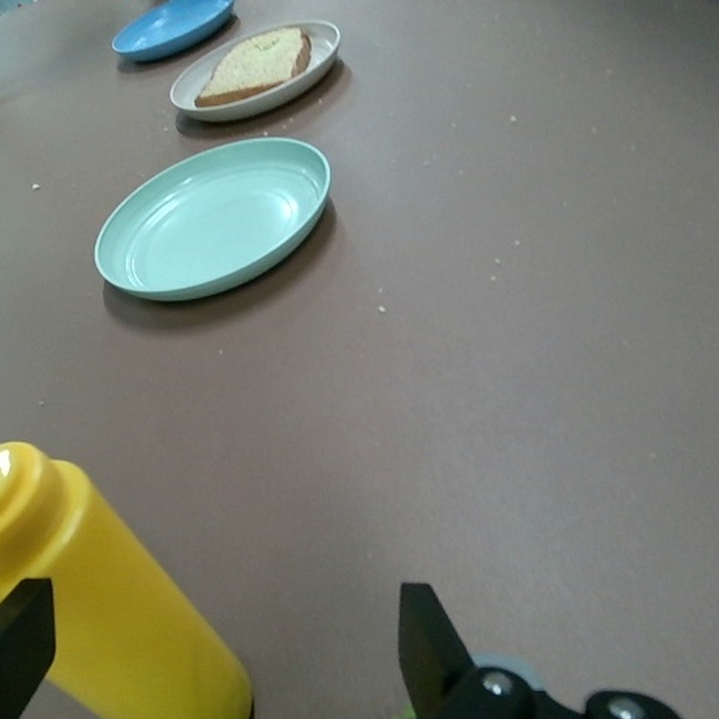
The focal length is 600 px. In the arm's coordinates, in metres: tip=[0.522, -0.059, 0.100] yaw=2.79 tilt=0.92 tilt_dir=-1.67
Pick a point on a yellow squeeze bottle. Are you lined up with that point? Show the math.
Yellow squeeze bottle: at (10, 514)
Going straight down, the gripper lands at: (328, 700)
Offset right in the picture ≈ -0.047 m
Offset up in the picture ≈ 0.011 m
Picture right, in the arm's axes = (cos(yaw), sin(yaw)) = (cos(2.79), sin(2.79)) = (-0.939, 0.344)
Picture up, in the arm's axes = (-sin(yaw), cos(yaw)) = (-0.344, -0.939)
Move = offset right × picture right + offset up × picture up = -0.047 × (-0.939, 0.344) + 0.011 × (-0.344, -0.939) = (0.040, -0.026) m
New position = tip + move = (0.522, -0.059) + (0.040, -0.026) = (0.562, -0.085) m
Length of the move = √(0.040² + (-0.026)²) = 0.048 m
Lined up (within 0.02 m)? 0.048 ≥ 0.02, so no
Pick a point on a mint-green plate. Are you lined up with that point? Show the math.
Mint-green plate: at (217, 218)
Going straight down, the gripper lands at: (328, 700)
Offset right in the picture ≈ -0.065 m
Offset up in the picture ≈ 0.372 m
Picture right, in the arm's axes = (cos(yaw), sin(yaw)) = (cos(2.79), sin(2.79)) = (-0.939, 0.344)
Picture up, in the arm's axes = (-sin(yaw), cos(yaw)) = (-0.344, -0.939)
Move = offset right × picture right + offset up × picture up = -0.065 × (-0.939, 0.344) + 0.372 × (-0.344, -0.939) = (-0.067, -0.372) m
New position = tip + move = (0.522, -0.059) + (-0.067, -0.372) = (0.455, -0.431) m
Length of the move = √((-0.067)² + (-0.372)²) = 0.378 m
Lined up (within 0.02 m)? 0.378 ≥ 0.02, so no
